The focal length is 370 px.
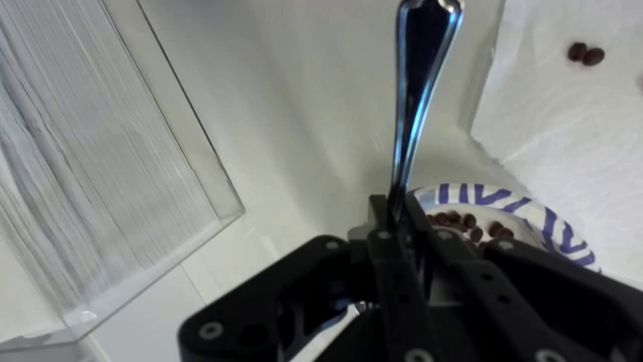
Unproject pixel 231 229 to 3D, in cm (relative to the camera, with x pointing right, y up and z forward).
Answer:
(-8.4, -4.3, 33.6)

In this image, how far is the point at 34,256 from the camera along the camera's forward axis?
19.4 centimetres

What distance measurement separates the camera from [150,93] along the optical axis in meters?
0.30

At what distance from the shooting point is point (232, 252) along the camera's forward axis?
346 millimetres

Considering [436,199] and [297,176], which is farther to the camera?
[297,176]

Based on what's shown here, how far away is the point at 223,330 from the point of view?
0.08m

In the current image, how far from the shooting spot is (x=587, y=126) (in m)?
0.20

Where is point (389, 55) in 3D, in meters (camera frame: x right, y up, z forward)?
(0.041, 0.079, 0.228)

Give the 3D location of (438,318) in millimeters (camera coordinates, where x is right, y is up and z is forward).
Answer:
(28, -33, 91)

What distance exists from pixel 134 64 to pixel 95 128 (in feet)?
0.24

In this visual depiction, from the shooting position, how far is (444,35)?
11.9cm

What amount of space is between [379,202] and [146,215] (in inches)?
7.40

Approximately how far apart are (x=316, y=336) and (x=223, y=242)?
252 mm

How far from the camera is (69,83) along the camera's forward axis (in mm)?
246

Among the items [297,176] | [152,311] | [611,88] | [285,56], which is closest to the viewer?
[611,88]

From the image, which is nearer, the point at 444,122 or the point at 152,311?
the point at 444,122

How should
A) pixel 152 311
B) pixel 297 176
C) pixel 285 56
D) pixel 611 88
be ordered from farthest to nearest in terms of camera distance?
1. pixel 152 311
2. pixel 297 176
3. pixel 285 56
4. pixel 611 88

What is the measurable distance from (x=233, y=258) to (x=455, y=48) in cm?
25.9

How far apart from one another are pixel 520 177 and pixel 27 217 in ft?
0.92

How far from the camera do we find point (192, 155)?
31.6 cm

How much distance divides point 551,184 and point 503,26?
0.10 metres

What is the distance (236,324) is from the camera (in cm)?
8.6
